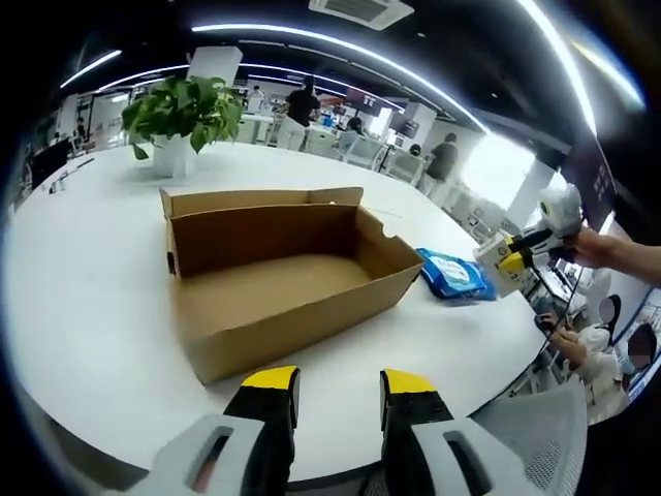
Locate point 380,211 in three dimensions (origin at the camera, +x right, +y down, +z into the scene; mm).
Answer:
(123, -176, 643)

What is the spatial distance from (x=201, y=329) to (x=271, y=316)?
11.6 cm

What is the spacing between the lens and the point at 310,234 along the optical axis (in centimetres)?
33.0

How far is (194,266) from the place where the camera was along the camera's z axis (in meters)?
0.234

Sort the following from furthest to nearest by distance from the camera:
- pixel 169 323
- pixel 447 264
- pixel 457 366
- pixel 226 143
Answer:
pixel 226 143, pixel 447 264, pixel 457 366, pixel 169 323

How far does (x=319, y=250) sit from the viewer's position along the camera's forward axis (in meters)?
0.366

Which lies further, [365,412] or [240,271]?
[240,271]

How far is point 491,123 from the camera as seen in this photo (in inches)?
120.67

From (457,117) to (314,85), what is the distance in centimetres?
377.7

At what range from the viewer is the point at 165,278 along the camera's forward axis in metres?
0.220

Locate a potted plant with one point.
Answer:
[178, 116]

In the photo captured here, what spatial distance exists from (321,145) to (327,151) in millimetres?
127

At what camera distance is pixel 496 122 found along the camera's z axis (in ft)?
9.039

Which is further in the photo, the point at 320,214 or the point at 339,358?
the point at 320,214

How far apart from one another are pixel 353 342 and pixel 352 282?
10.6cm

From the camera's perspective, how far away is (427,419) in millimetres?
60

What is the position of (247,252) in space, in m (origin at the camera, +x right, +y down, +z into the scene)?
(-0.127, -0.022, 0.278)

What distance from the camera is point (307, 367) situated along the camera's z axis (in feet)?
0.693
